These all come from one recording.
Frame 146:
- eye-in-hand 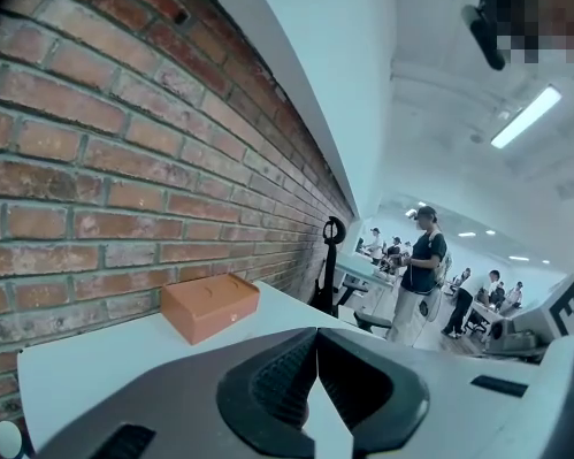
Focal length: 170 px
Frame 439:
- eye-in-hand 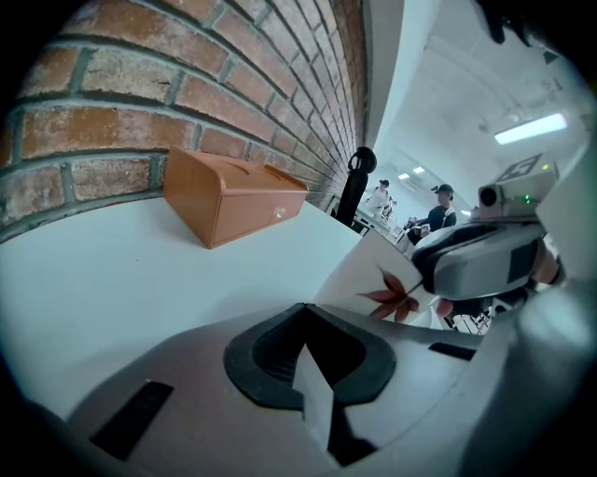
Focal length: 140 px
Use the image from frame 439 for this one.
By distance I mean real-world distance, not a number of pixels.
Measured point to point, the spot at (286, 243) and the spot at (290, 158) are 0.341 m apart.
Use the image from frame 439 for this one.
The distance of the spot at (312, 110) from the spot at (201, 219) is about 0.452 m.
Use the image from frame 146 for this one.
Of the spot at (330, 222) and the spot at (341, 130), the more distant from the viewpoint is the spot at (330, 222).
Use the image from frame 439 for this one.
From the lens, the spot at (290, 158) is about 0.434 m away.
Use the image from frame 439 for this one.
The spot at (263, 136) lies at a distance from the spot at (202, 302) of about 0.340 m.
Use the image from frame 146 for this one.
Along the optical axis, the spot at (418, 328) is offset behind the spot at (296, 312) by 0.894 m.
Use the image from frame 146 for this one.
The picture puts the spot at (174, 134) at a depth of 0.310 m.
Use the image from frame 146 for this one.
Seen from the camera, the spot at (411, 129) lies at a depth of 2.270 m.
